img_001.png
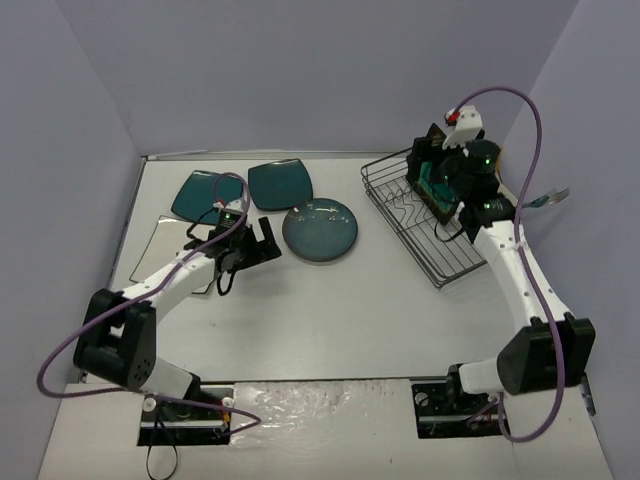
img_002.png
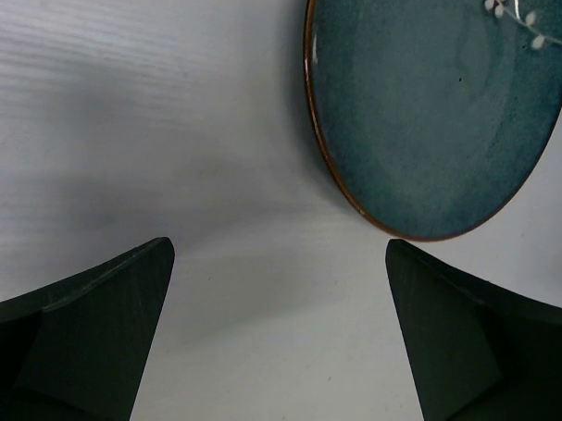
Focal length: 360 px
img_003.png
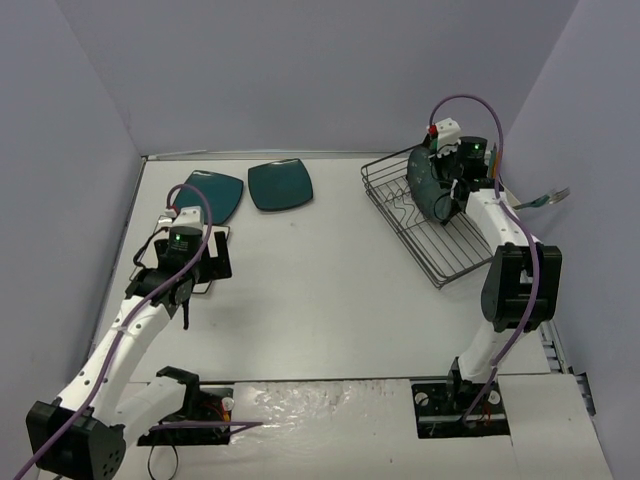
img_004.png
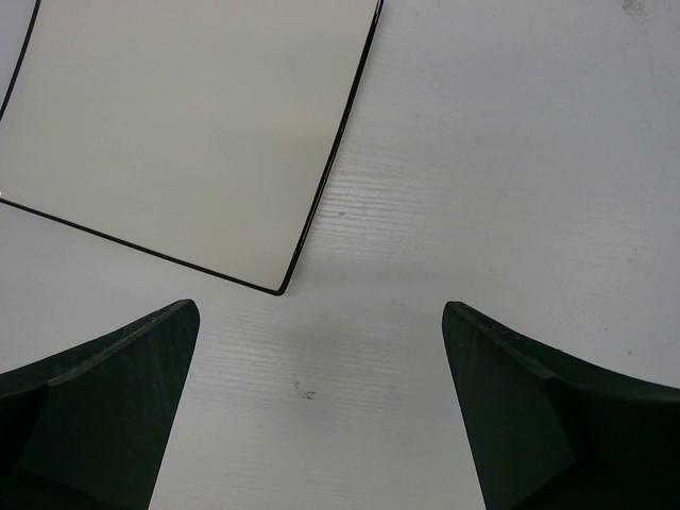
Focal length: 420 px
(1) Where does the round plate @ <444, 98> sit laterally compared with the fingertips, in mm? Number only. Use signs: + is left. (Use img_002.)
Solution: -101
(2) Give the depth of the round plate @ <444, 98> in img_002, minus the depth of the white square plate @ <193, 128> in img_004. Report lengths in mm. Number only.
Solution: -59
